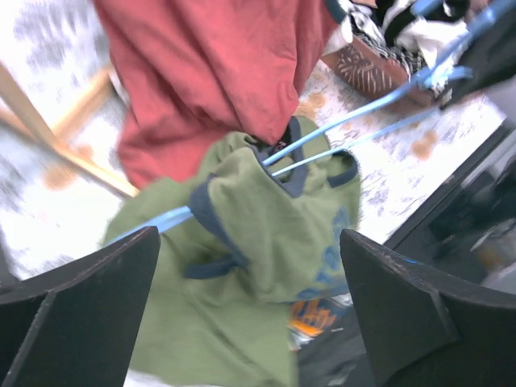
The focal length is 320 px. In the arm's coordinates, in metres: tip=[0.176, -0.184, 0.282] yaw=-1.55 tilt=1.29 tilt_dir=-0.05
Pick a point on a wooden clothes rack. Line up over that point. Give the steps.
Wooden clothes rack: pixel (24, 120)
Where the gripper would land: (202, 288)
Error right in the image ~ -0.200 m
Error up in the image ~ 0.156 m
Image right, in the arm's axes = (cos(yaw), sin(yaw)) = (cos(-1.55), sin(-1.55)) = (0.021, -1.000)
Image up, in the arm's axes = (-sin(yaw), cos(yaw)) = (1.000, 0.021)
Move = error right * image right + error up * image up = -0.200 * (0.021, -1.000) + 0.156 * (1.000, 0.021) = (0.152, 0.203) m
New position = tip + move = (0.176, -0.184) + (0.152, 0.203) = (0.328, 0.019) m
Distance to move = sqrt(0.152**2 + 0.203**2) = 0.254 m
Already lined up (within 0.02 m)? 0.254 >= 0.02, so no
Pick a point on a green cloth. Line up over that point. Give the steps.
Green cloth: pixel (215, 330)
Where the gripper would land: (202, 288)
Error right in the image ~ 0.016 m
Error up in the image ~ -0.043 m
Image right, in the arm's axes = (cos(yaw), sin(yaw)) = (cos(-1.55), sin(-1.55)) = (0.021, -1.000)
Image up, in the arm's axes = (-sin(yaw), cos(yaw)) = (1.000, 0.021)
Move = error right * image right + error up * image up = 0.016 * (0.021, -1.000) + (-0.043) * (1.000, 0.021) = (-0.043, -0.017) m
New position = tip + move = (0.176, -0.184) + (-0.043, -0.017) = (0.133, -0.201) m
Distance to move = sqrt((-0.043)**2 + (-0.017)**2) = 0.046 m
Already lined up (within 0.02 m)? 0.046 >= 0.02, so no
